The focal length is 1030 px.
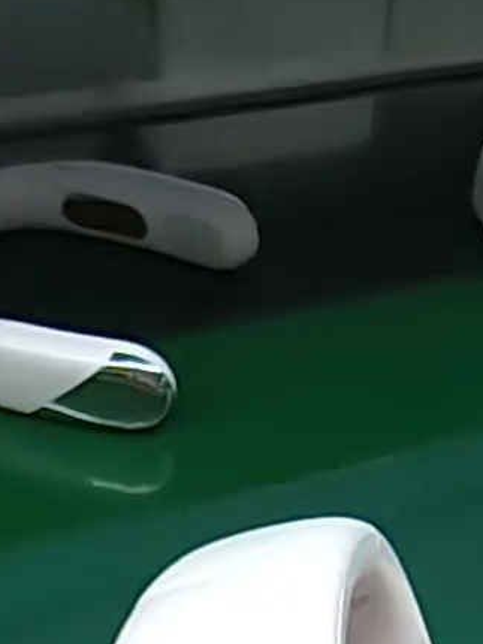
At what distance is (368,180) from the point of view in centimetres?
210.9

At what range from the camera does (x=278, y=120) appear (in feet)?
6.801

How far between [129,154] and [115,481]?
1.400 metres

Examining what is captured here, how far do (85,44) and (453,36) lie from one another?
640 millimetres

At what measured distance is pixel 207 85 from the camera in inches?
72.58

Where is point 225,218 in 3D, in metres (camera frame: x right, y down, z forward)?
(-0.010, -0.064, 0.653)

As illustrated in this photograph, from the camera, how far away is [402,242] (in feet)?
7.005

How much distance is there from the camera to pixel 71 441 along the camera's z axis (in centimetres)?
56.4

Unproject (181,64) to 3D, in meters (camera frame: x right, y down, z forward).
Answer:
(-0.103, -0.438, 1.810)

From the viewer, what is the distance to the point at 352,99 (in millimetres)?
1990

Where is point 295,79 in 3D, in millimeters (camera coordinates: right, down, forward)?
(95, -427, 1871)

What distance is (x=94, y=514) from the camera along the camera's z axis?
0.549m

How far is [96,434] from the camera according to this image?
57.0cm

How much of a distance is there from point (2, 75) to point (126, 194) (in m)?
1.125

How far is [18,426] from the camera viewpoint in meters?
0.557

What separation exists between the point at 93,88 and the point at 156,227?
1.187 meters

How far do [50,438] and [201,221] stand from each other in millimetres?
178
